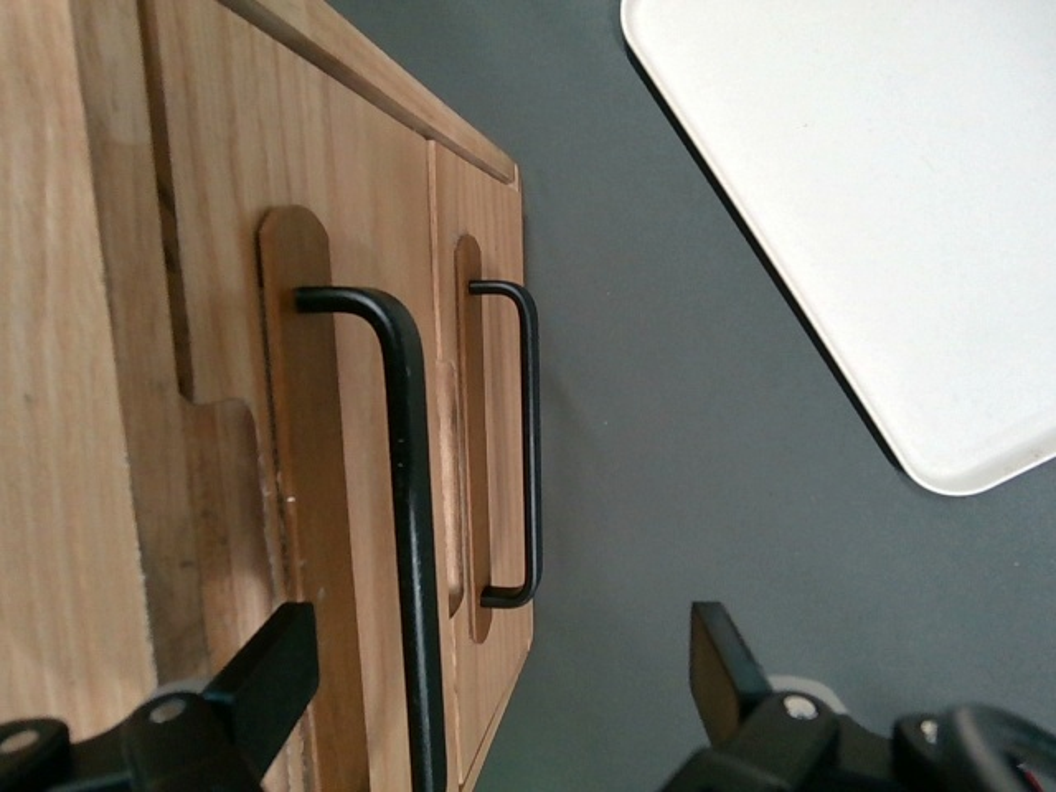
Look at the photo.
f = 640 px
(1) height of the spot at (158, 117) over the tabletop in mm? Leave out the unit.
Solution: 317
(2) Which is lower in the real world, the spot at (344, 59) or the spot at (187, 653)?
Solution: spot at (344, 59)
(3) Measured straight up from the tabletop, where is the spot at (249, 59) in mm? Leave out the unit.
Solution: 285
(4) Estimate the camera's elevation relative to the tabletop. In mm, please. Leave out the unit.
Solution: 431
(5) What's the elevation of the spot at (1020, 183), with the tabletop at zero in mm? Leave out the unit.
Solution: 0
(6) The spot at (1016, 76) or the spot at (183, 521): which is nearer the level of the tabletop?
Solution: spot at (1016, 76)
